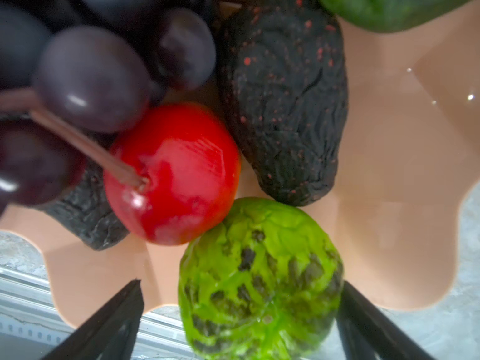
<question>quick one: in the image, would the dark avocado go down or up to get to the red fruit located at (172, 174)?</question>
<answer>down</answer>
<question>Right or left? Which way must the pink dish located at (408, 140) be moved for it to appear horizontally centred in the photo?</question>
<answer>left</answer>
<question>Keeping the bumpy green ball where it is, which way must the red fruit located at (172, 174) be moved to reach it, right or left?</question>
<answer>right</answer>
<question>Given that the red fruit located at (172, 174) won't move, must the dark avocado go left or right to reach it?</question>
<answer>left</answer>
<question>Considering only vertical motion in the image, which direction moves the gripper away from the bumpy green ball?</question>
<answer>down</answer>
